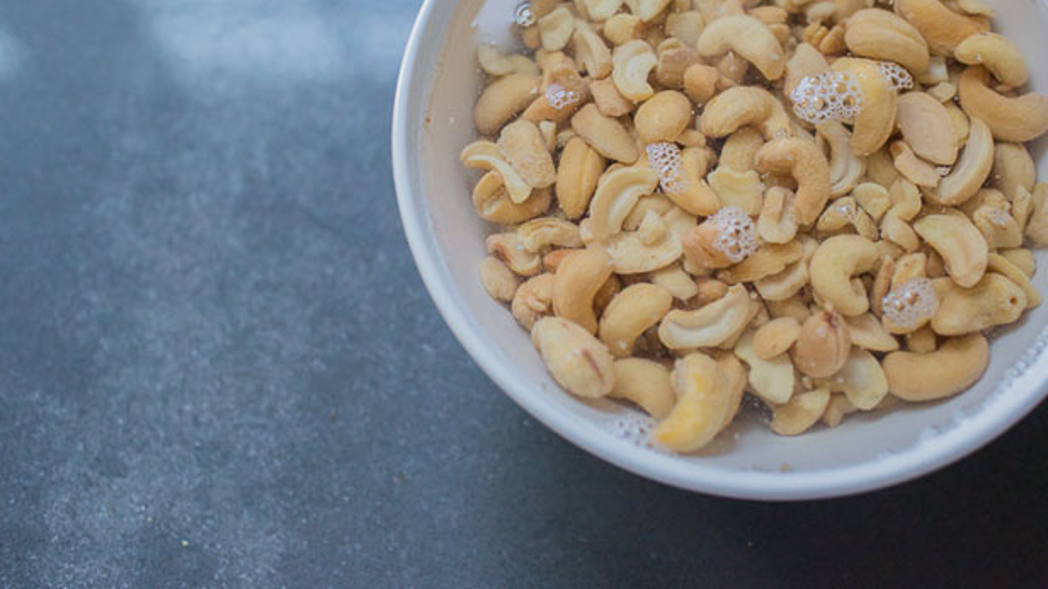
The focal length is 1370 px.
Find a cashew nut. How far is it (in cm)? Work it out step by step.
Position in the image: (938, 368)
Edges: (888, 383), (989, 353)
Span in pixels = sqrt((989 - 888)^2 + (383 - 353)^2) = 105 px
True span: about 2.5 cm
Distance = focal length * true span / span in pixels = 1370 * 2.5 / 105 = 32.6 cm
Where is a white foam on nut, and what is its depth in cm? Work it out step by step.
Position in the image: (827, 97)
Edges: (791, 101), (863, 94)
Span in pixels = sqrt((863 - 791)^2 + (101 - 94)^2) = 72 px
True span: about 1.7 cm
Distance = focal length * true span / span in pixels = 1370 * 1.7 / 72 = 32.3 cm
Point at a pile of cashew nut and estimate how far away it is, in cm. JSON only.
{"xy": [757, 169], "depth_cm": 33.2}
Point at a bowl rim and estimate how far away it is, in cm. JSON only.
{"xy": [774, 479], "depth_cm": 30.4}
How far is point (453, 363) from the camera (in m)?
0.413
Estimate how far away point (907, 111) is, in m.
0.333
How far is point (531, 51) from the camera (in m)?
0.361
